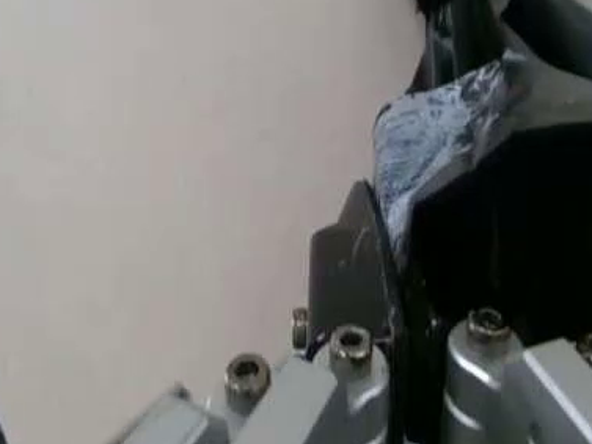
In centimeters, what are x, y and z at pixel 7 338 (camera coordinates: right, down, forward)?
(-27.4, 8.2, 49.5)

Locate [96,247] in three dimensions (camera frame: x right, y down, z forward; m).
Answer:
(-0.156, 0.015, 0.407)

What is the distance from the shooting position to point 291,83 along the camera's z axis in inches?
11.62

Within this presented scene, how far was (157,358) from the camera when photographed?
40.4 cm

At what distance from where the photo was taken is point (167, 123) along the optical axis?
1.132 feet

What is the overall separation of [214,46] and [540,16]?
188mm

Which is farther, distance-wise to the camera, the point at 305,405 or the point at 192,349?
the point at 192,349

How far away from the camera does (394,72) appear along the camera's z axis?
10.45 inches

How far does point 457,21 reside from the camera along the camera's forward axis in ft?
0.638

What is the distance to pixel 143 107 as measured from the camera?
0.352 metres

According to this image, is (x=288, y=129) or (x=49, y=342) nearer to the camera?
(x=288, y=129)

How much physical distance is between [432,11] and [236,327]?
21.7 cm

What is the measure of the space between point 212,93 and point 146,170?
7.5cm

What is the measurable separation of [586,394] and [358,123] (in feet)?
0.716

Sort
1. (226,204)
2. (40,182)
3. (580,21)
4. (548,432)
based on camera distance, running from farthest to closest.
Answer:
(40,182) → (226,204) → (580,21) → (548,432)

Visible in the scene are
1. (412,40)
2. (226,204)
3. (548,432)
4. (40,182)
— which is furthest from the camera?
(40,182)

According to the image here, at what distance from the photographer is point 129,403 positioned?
0.434 meters

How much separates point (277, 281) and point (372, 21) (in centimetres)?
13.9

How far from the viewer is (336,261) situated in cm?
11.1

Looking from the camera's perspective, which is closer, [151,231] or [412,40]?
[412,40]

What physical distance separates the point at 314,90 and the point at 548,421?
9.08 inches

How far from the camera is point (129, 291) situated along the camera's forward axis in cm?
40.1

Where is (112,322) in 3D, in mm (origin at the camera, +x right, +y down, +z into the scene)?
(-148, 61, 419)
